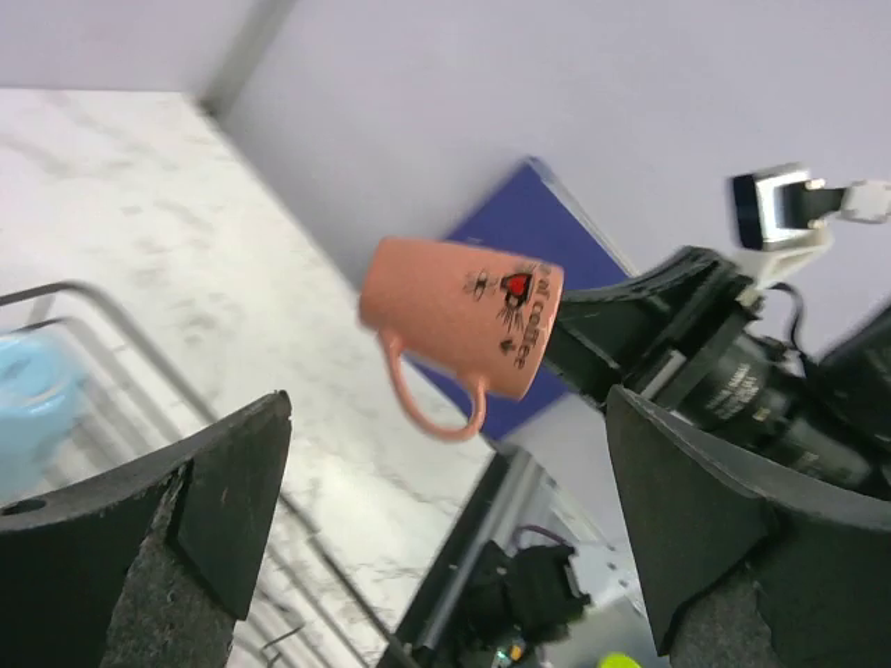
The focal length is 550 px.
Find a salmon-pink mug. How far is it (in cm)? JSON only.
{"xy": [468, 309], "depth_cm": 24.2}
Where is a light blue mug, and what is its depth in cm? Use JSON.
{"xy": [42, 376], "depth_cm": 32.1}
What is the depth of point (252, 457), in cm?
12.1
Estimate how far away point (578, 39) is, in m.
0.64
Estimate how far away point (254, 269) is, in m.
0.69
